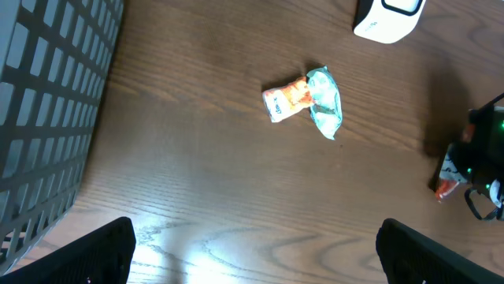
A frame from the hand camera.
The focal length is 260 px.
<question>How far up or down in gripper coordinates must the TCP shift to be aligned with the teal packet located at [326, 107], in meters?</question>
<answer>0.059 m down</answer>
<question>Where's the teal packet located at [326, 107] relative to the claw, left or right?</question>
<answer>Right</answer>
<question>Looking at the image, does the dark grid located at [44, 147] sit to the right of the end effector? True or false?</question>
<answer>False</answer>
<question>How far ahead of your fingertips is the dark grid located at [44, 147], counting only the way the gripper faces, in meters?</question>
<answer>~0.117 m</answer>
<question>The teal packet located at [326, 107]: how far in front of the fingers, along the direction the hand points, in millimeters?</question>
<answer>~324 mm</answer>
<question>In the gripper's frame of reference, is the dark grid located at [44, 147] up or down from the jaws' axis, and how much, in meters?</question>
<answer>0.025 m down</answer>
